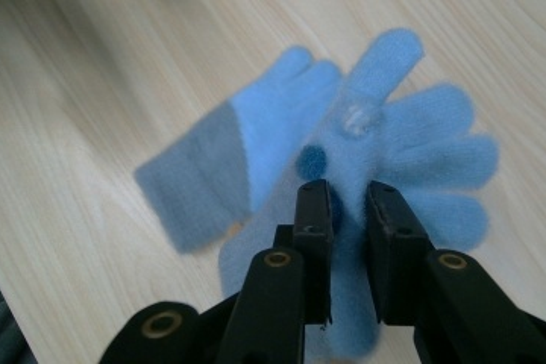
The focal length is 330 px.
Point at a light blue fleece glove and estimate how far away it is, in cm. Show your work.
Position in the image: (207, 181)
Opposite edges: (160, 219), (340, 75)
Apparent span = √((340 - 160)² + (219 - 75)²) = 231 px
True span ≈ 12.9 cm
Distance from the camera = focal length · true span / apparent span = 330 · 12.9 / 231 = 18.4 cm
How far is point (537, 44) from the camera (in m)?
0.205
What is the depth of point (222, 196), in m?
0.174
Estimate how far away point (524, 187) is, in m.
0.189
